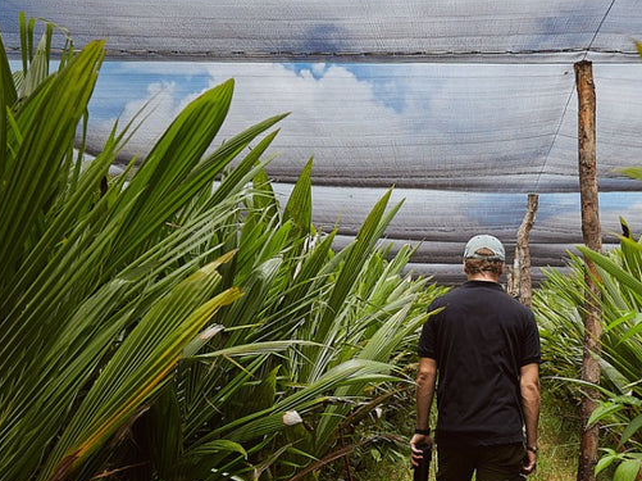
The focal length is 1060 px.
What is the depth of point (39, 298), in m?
2.203
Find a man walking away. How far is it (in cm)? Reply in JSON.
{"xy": [478, 434], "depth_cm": 441.9}
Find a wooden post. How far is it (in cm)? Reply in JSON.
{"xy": [591, 325], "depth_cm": 492.8}
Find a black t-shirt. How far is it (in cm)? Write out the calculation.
Position in the image: (479, 363)
Opposite edges: (478, 280), (479, 447)
Apparent size = sqrt((479 - 478)^2 + (447 - 280)^2) = 167 px
True size: about 70.7 cm
Distance = focal length * true size / apparent size = 1060 * 70.7 / 167 = 448.8 cm
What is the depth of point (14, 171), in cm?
214.9
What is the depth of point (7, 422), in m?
2.180
